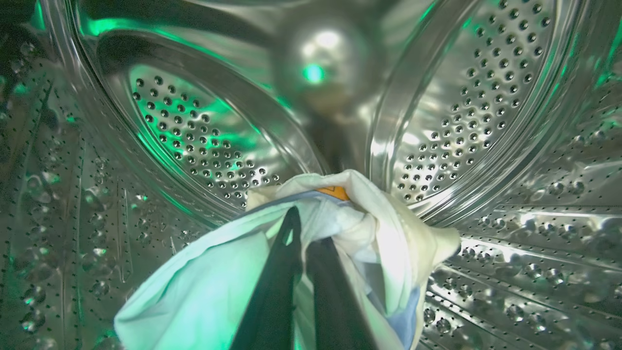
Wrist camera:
The real-world distance between the spot at (544, 21) and the spot at (205, 205) is approximately 16 inches.
The camera sees the spot at (423, 19) at a depth of 8 inches.
The spot at (493, 211) lies at roughly 11 inches from the camera.
